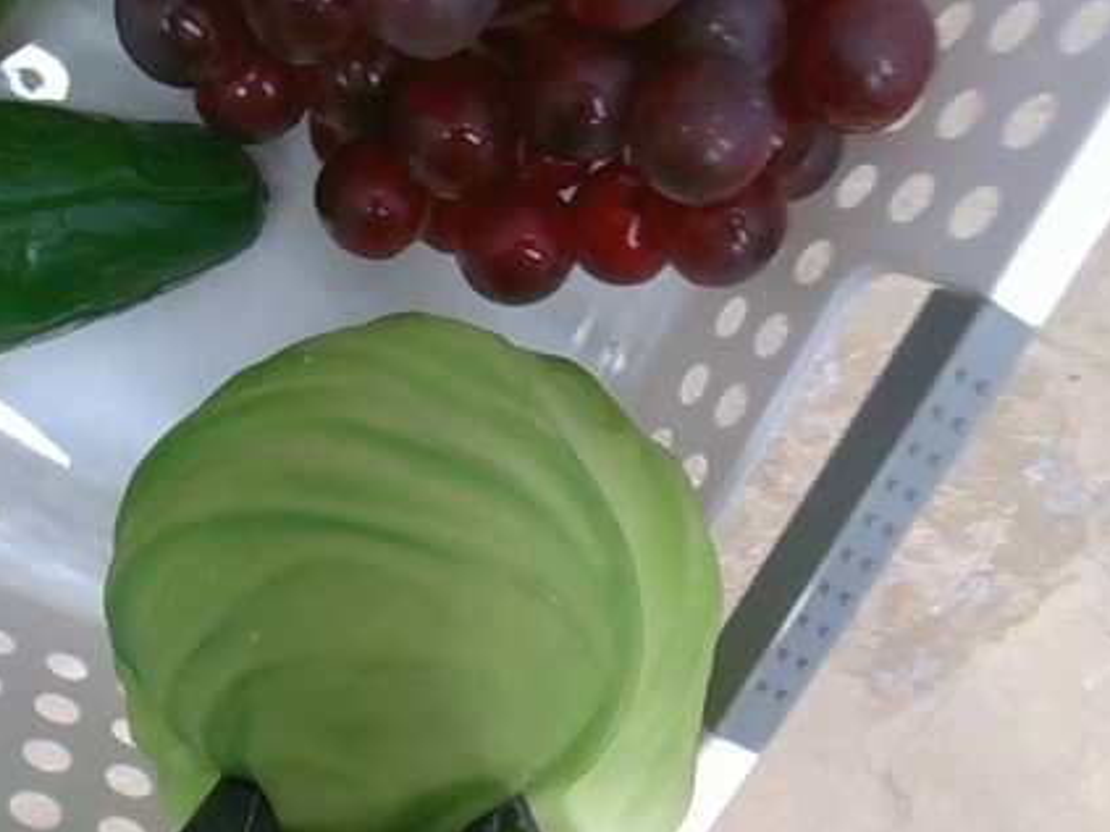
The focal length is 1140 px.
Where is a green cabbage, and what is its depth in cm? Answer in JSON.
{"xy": [410, 586], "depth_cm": 12.8}
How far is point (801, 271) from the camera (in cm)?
20.4
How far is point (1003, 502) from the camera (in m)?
0.281
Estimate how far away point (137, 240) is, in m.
0.184
